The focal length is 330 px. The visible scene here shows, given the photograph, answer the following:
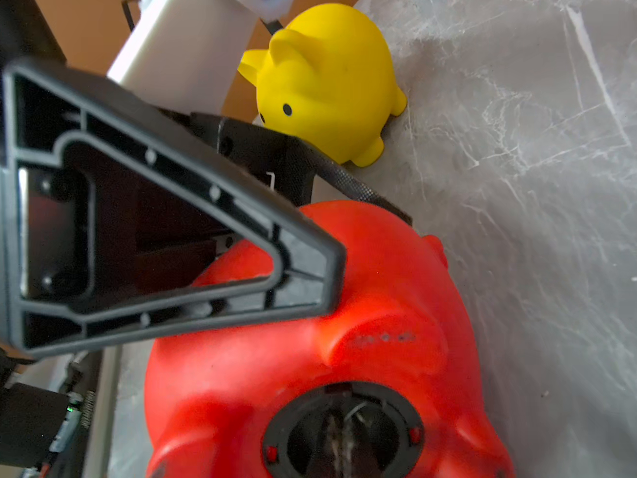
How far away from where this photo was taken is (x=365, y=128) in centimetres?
24.7

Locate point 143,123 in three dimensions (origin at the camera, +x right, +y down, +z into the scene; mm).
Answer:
(-39, -24, 78)

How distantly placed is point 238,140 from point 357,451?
0.409ft

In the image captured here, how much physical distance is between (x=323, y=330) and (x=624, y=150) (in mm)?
159

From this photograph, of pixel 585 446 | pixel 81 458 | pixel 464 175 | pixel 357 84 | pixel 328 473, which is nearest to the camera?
pixel 328 473

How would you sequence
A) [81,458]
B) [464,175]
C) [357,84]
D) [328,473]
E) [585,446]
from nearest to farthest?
[328,473] < [585,446] < [464,175] < [357,84] < [81,458]

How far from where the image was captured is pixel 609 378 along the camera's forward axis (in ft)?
0.339

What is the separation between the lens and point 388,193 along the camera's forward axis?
235mm

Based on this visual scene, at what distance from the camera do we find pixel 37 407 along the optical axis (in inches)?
13.65

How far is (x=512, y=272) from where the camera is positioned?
14.4 cm

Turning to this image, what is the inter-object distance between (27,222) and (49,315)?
2.2 cm

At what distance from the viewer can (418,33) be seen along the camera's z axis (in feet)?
1.114

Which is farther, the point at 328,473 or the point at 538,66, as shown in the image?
the point at 538,66

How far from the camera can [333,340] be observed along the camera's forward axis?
0.077 meters

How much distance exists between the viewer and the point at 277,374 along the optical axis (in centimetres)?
8.3

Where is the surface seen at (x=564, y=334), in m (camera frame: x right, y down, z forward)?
(0.095, 0.034, 0.119)

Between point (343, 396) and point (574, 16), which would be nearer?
point (343, 396)

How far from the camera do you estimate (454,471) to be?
8.9cm

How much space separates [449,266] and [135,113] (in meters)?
0.148

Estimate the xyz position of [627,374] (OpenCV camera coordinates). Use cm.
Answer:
(10.3, 4.2, 10.1)

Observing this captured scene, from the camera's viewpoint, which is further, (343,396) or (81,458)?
(81,458)

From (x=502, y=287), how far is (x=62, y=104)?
0.164m

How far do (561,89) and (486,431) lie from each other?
0.603ft
